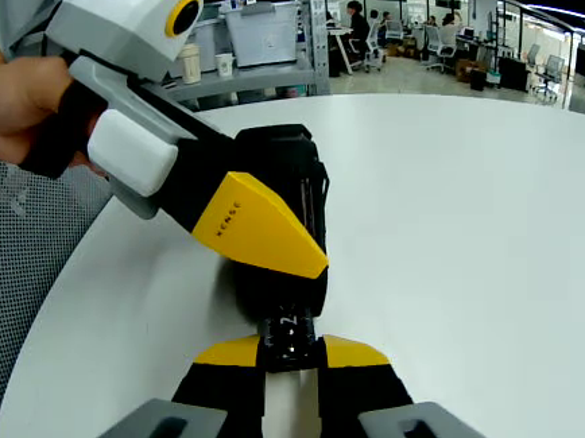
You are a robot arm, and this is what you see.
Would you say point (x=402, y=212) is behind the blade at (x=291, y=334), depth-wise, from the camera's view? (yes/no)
yes
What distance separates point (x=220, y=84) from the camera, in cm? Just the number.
88.5
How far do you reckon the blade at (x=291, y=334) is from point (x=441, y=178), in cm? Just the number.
20.7
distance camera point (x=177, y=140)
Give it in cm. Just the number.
9.4
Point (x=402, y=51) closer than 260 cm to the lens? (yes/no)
no
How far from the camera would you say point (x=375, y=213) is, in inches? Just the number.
8.3
